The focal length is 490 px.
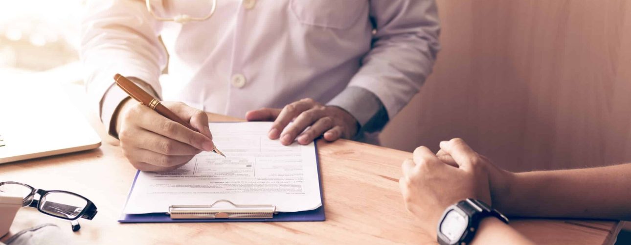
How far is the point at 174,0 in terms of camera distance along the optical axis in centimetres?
122

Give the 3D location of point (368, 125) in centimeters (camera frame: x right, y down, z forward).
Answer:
(14, 1, 126)

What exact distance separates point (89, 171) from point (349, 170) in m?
0.44

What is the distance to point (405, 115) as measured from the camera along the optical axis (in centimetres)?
177

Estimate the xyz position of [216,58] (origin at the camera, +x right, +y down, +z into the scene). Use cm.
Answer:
(-26, -17, 126)

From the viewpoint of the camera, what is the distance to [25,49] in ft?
6.04

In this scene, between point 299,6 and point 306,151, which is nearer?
point 306,151

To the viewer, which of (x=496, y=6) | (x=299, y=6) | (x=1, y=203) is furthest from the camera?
(x=496, y=6)

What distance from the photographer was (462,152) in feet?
2.39

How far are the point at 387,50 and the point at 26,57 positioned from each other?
1415mm

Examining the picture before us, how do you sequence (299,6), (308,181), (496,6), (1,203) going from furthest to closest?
(496,6), (299,6), (308,181), (1,203)

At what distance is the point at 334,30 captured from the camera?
4.16 feet

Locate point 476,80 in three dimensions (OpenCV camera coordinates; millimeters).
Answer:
(519, -137, 1571)

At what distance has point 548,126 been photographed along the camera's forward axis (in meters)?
1.47

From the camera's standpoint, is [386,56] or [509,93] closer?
[386,56]

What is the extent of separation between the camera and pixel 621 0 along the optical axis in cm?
125

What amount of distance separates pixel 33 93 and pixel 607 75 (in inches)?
58.2

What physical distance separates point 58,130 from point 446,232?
75 cm

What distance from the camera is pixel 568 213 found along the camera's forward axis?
70 cm

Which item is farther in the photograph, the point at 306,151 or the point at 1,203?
the point at 306,151

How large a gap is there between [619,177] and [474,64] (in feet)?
2.85

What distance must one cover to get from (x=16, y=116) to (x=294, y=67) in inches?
25.1

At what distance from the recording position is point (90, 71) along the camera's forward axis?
1.12 m
